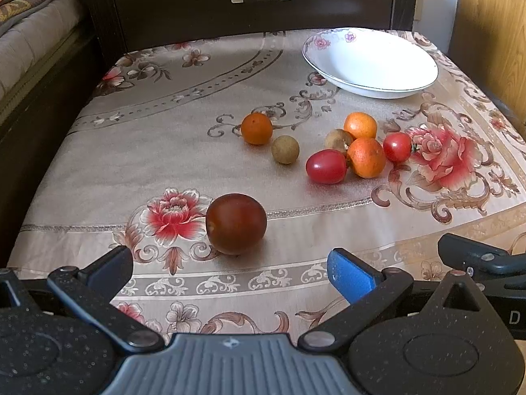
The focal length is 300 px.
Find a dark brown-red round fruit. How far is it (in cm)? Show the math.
Location: (235, 219)
Edge pixels: (236, 193), (236, 254)
Apparent size = 254 - 193 = 61 px
Actual size ≈ 4.1 cm
Depth = focal length · actual size / apparent size = 300 · 4.1 / 61 = 20.2 cm
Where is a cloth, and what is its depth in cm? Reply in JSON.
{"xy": [154, 142], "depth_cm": 30.8}
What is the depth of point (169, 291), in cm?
19.6
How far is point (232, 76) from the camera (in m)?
0.385
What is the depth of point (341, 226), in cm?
21.8
